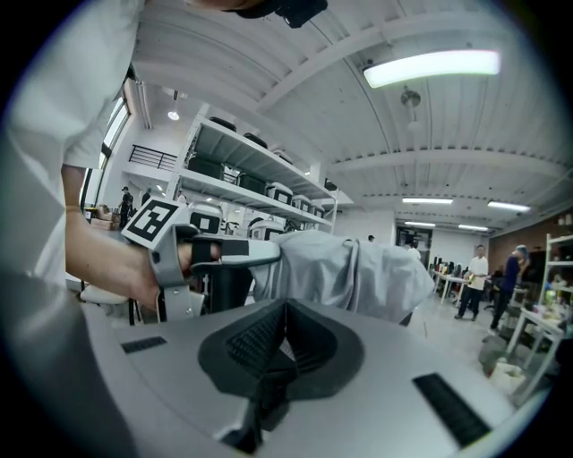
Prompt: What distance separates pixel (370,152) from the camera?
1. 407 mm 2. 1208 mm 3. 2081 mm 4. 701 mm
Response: 3

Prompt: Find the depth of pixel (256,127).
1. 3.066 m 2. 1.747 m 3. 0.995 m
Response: 2

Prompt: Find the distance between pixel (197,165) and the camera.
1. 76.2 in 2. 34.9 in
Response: 2

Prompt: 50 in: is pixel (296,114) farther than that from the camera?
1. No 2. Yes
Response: 2

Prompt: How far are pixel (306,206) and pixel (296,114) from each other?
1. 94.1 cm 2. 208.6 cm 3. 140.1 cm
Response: 3

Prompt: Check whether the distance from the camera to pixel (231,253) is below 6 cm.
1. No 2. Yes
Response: 1

